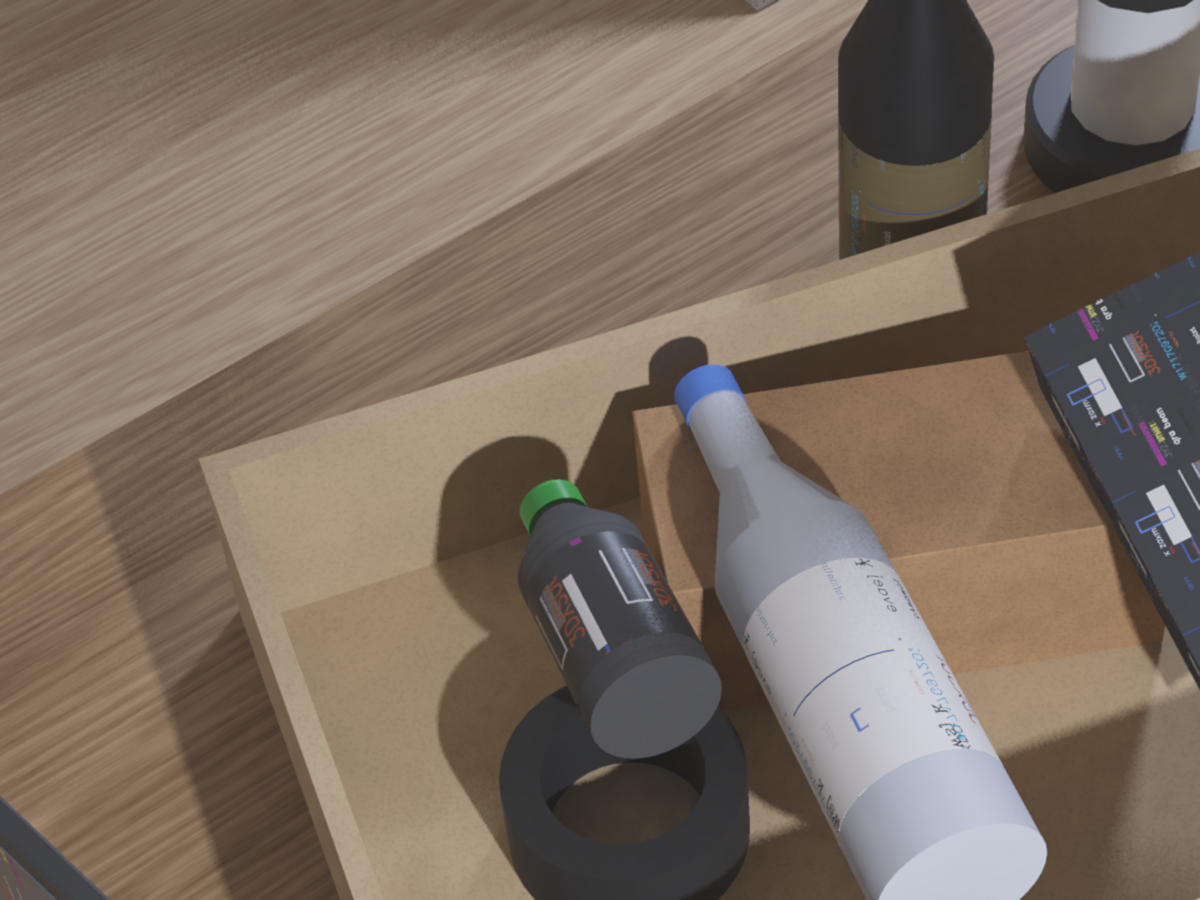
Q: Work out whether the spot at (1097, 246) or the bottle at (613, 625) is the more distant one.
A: spot at (1097, 246)
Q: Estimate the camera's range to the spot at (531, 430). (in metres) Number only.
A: 1.45
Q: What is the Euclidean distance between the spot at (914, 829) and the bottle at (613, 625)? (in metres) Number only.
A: 0.18
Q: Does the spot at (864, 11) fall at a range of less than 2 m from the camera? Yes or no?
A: Yes
